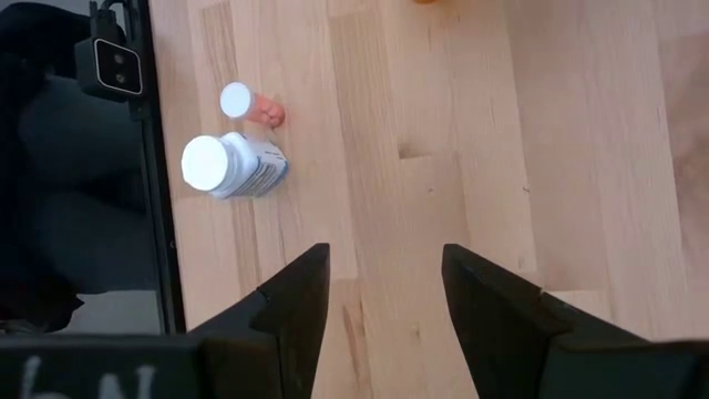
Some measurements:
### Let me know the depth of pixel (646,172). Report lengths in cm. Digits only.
25.3

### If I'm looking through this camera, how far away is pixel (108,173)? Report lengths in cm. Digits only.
39.6

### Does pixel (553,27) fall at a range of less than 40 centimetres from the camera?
yes

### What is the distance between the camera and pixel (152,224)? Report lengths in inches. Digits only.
14.2

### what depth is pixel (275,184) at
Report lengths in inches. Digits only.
12.7

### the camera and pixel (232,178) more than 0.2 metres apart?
yes

